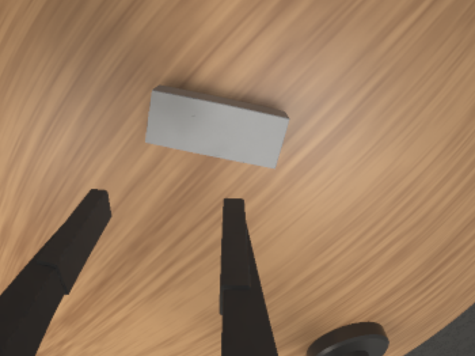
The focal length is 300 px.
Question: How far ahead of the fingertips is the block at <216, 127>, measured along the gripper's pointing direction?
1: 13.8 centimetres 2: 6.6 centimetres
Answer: 2

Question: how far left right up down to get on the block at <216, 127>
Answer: right 1.5 centimetres, up 0.7 centimetres

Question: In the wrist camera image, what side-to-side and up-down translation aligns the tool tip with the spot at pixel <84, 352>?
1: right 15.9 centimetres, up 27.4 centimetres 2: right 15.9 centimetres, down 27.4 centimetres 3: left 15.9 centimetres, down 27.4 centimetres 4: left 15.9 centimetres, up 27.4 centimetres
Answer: 3

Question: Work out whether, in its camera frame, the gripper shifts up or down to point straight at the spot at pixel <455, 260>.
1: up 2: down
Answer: 2

